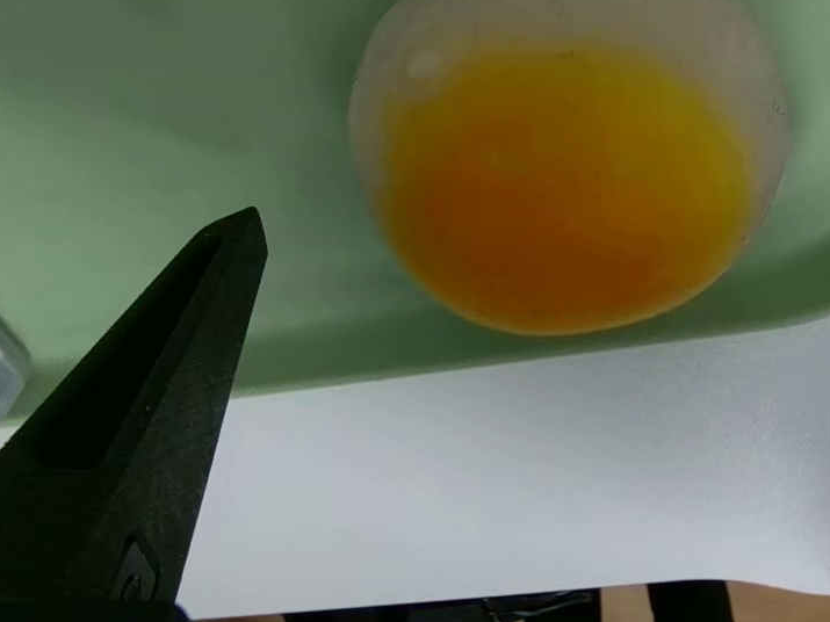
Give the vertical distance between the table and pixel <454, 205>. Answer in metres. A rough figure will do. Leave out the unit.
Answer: 0.03
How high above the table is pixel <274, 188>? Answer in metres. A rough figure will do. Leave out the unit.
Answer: 0.00
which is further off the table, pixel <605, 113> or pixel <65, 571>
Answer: pixel <65, 571>
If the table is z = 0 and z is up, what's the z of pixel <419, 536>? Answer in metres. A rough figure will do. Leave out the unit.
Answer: 0.00
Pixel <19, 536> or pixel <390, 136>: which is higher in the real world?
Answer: pixel <19, 536>
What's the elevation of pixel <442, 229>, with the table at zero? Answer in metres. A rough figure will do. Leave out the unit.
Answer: 0.03
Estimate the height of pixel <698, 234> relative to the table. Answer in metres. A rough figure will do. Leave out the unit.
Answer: 0.03
